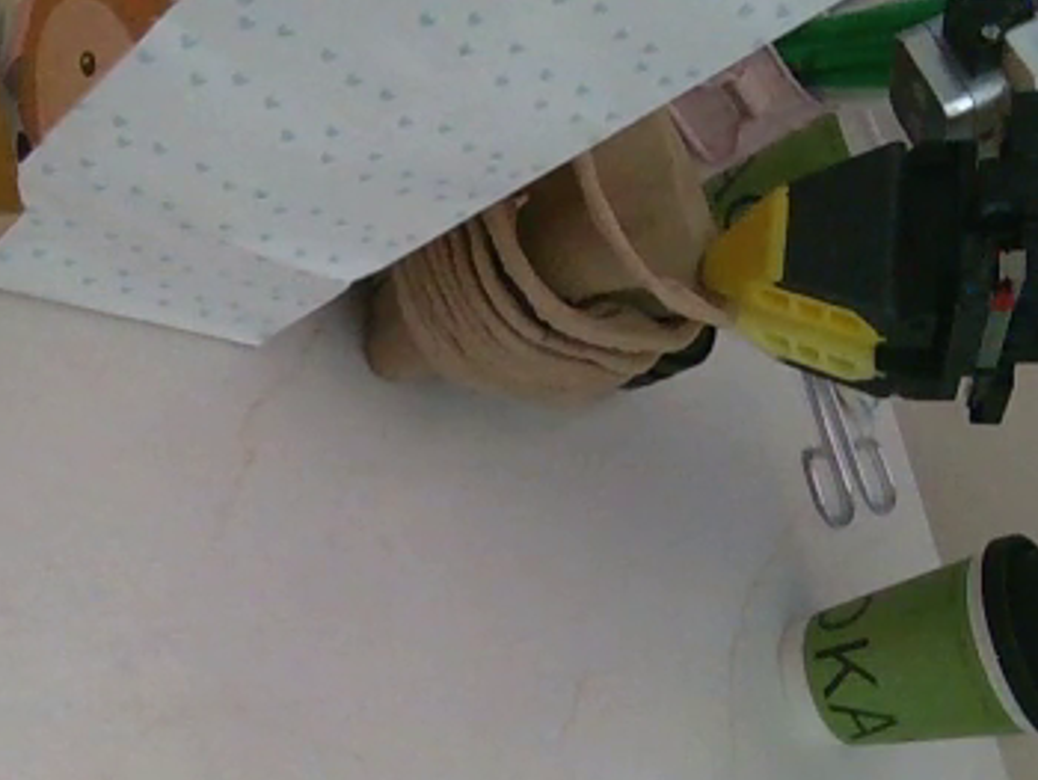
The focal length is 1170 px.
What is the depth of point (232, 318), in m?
0.355
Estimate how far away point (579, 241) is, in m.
0.349
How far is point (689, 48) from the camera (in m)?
0.260
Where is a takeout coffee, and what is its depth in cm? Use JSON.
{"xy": [953, 650], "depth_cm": 48.3}
